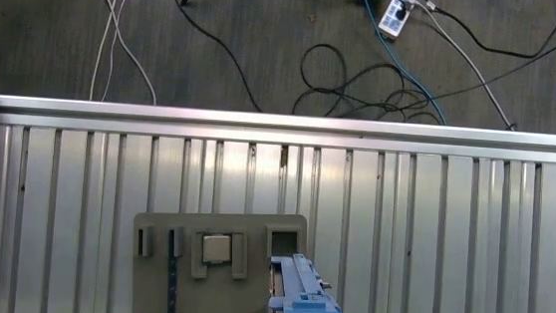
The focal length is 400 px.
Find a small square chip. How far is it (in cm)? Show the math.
Position in the image: (217, 249)
Edge pixels: (216, 234), (216, 263)
Size in pixels = 263 - 234 = 29 px
Actual size ≈ 3.4 cm
Depth = focal length * actual size / size in pixels = 400 * 3.4 / 29 = 46.9 cm
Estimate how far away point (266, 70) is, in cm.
134.4
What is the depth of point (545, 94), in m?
1.37
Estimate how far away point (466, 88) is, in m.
1.36
